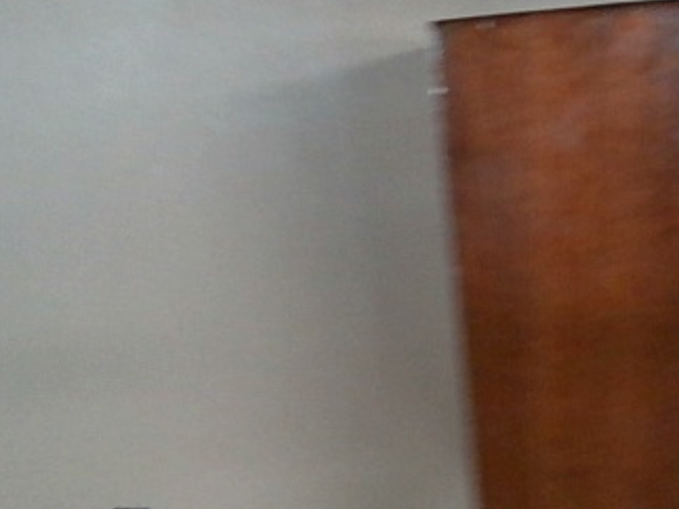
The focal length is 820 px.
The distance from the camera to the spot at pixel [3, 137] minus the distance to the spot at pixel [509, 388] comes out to 9 inches.
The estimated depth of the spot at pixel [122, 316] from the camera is 25 inches.
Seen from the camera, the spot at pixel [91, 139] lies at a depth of 24 inches.
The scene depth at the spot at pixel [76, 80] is 24 inches.
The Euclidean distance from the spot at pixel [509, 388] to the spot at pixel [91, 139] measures 15 inches.
